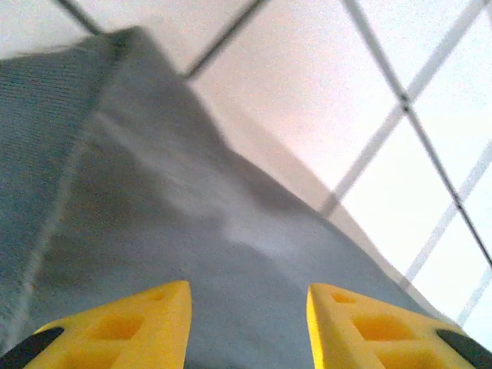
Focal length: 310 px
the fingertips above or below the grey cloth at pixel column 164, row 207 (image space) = below
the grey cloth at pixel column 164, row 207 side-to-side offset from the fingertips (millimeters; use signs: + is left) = 35
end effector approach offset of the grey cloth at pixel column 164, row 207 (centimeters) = 4
